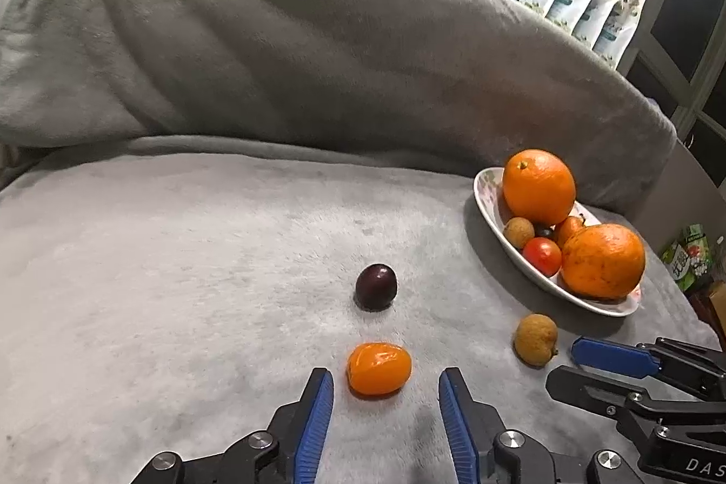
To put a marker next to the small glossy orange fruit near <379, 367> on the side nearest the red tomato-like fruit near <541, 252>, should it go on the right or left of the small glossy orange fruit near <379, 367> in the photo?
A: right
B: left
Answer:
A
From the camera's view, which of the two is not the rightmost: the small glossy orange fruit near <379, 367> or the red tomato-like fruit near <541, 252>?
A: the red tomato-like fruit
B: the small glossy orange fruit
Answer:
B
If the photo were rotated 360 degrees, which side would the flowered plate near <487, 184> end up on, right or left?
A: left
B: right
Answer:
B
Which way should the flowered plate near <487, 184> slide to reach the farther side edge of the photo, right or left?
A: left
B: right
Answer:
A
